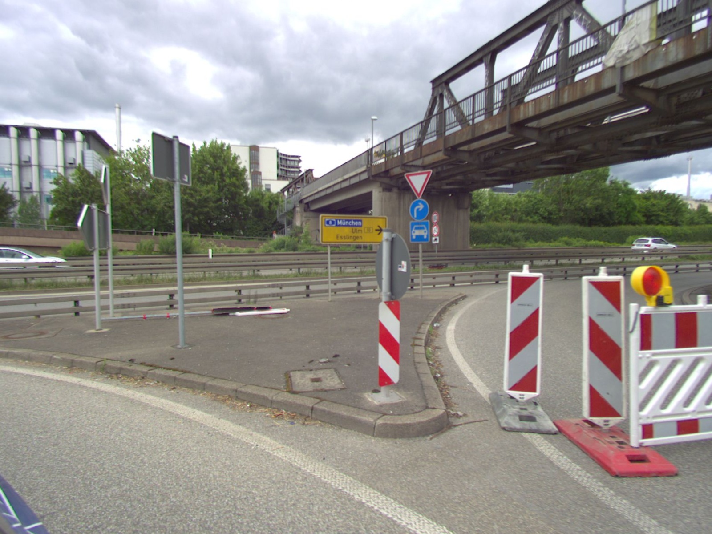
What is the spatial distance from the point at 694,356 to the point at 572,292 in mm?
9468

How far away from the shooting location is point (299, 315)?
373 inches

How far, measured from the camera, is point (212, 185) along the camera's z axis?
2128 inches

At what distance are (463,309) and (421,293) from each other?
11.8ft

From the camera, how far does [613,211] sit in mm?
80445

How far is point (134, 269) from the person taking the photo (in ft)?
54.2

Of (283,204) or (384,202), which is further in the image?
(283,204)

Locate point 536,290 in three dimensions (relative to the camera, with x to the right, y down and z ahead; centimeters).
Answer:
(156, 20, 387)

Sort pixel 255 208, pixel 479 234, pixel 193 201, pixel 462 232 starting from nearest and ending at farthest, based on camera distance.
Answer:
pixel 462 232 → pixel 193 201 → pixel 255 208 → pixel 479 234

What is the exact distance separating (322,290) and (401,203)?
20604mm

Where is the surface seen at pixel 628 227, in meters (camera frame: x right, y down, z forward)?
(48.76, -6.94, 80.19)

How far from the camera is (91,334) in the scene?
294 inches

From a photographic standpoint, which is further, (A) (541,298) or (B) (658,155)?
(B) (658,155)

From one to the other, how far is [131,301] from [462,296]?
9937mm

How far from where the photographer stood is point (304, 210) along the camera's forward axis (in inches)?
2163

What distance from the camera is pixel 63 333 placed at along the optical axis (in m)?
7.73

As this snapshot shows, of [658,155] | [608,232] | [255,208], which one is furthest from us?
[608,232]

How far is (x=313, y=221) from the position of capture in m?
54.3

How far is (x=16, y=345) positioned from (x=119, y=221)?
4930 cm

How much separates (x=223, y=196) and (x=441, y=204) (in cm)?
3073

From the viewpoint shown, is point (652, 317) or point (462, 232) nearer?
point (652, 317)

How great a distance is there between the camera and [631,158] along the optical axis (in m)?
21.8

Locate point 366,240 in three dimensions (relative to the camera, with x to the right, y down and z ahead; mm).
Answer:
(273, -709, 12151)
